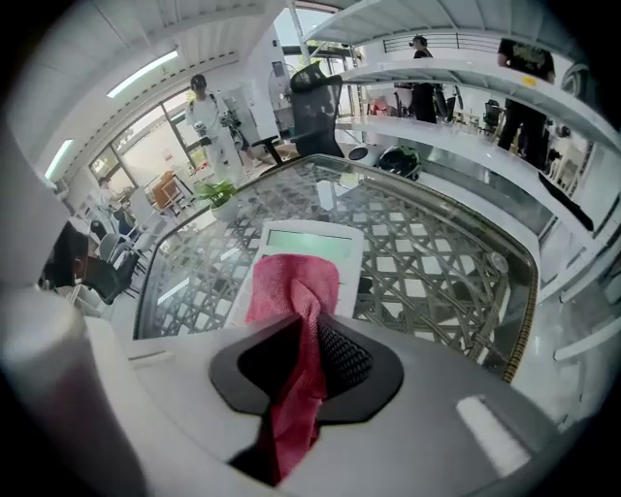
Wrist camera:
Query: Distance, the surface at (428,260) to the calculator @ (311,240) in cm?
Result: 15.2 cm
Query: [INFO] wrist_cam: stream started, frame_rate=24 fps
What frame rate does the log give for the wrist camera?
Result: 24 fps
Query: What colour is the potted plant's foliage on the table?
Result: The plant's leaves are green.
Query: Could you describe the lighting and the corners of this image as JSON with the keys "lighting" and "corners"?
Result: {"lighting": "bright, with daylight from windows and ceiling lights", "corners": "dark, from the fisheye lens"}
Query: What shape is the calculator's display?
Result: The display is a wide rectangle.
